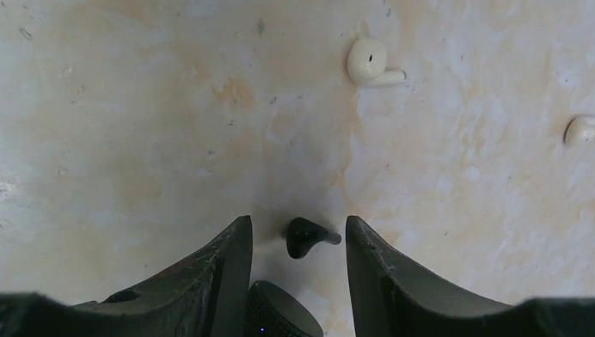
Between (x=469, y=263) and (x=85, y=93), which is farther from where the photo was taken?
(x=469, y=263)

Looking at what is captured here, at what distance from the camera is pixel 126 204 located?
5.32 inches

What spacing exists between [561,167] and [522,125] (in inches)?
2.49

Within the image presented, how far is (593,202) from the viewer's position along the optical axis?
28.4 centimetres

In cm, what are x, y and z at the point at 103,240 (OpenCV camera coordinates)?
(-7.0, 2.6, 13.6)

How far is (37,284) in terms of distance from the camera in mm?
132

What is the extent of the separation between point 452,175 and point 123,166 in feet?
0.536

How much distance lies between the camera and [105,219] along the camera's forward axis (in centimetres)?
13.4

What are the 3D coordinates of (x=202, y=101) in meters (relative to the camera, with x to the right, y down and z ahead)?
(-0.034, -0.024, 0.134)

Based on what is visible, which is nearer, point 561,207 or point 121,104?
point 121,104

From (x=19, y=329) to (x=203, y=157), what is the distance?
111 mm

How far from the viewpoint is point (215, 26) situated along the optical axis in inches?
4.99

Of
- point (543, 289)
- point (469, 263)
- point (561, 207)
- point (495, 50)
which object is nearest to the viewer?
point (495, 50)

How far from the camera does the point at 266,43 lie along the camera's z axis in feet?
0.446

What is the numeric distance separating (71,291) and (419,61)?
0.555ft

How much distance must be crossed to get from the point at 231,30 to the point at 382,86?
0.228 ft

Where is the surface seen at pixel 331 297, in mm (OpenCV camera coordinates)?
(18, 69, 196)

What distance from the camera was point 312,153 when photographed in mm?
160

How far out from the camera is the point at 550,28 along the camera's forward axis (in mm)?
195

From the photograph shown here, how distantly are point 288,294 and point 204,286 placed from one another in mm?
100

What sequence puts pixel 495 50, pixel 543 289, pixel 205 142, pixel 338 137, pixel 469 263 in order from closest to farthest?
pixel 205 142
pixel 338 137
pixel 495 50
pixel 469 263
pixel 543 289

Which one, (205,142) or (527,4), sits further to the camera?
(527,4)

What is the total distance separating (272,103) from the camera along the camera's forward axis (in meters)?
0.145
